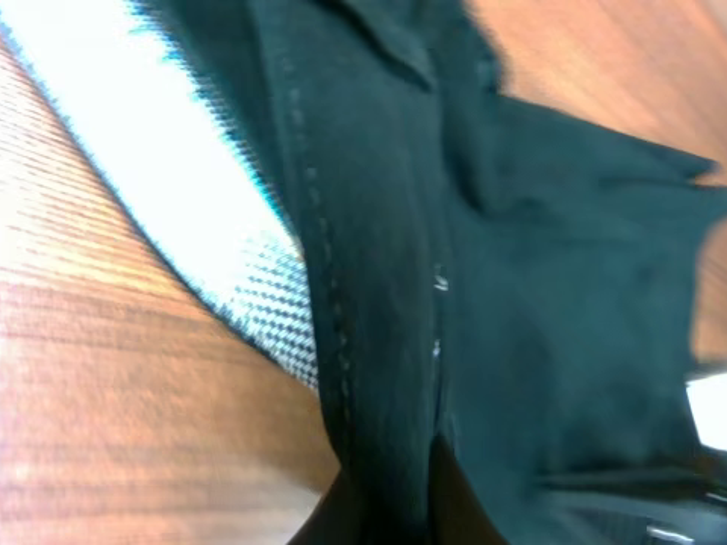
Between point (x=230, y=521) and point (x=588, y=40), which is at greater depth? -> Point (x=588, y=40) lies farther out.
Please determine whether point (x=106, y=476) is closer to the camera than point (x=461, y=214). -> Yes
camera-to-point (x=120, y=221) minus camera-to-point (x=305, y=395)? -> Around -1.6 in, I think.
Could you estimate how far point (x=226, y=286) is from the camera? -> Its depth is about 8.4 in.
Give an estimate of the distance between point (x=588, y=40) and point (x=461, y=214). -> ~7.3 in
